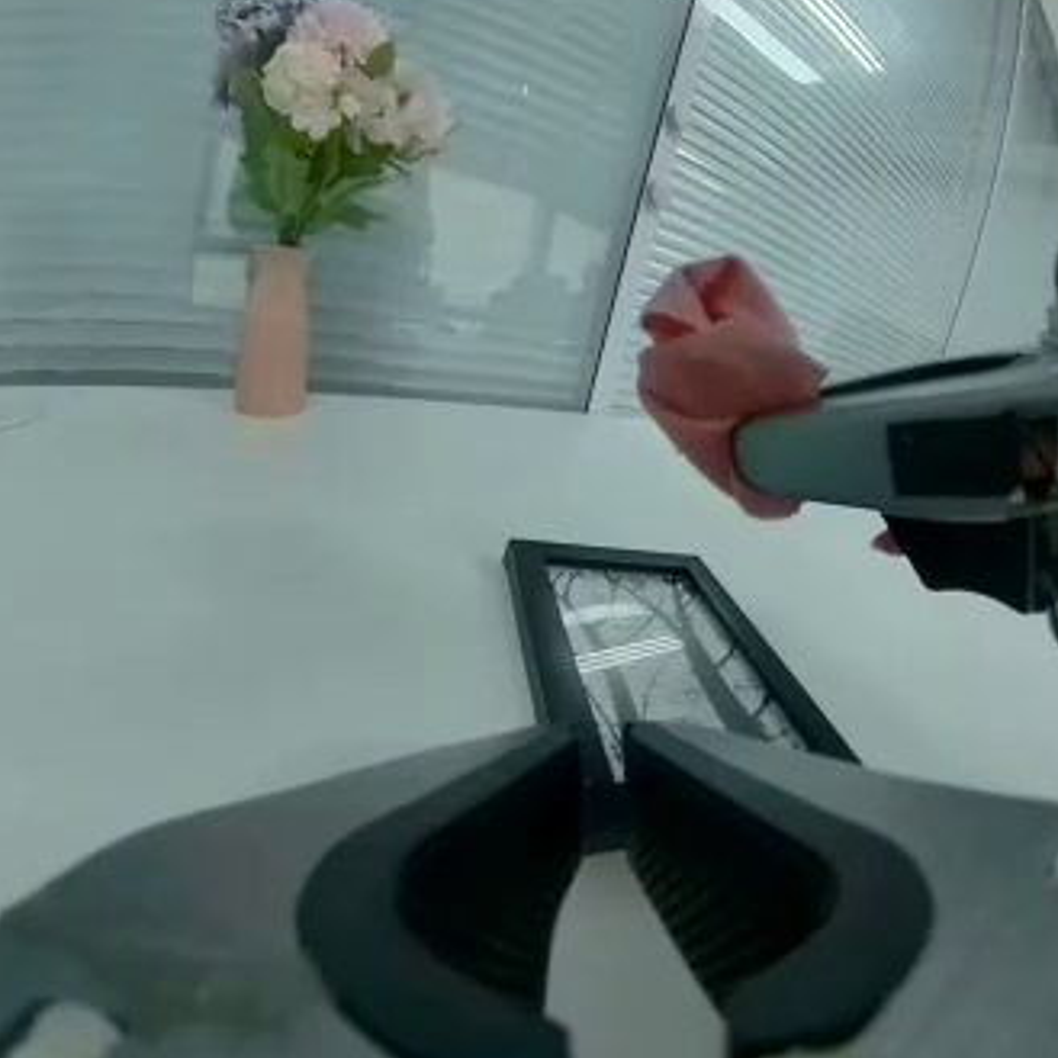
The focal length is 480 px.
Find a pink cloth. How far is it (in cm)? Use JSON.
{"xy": [725, 361], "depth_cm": 13.5}
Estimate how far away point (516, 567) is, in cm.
22.1
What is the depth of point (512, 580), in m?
0.218
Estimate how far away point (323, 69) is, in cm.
20.0
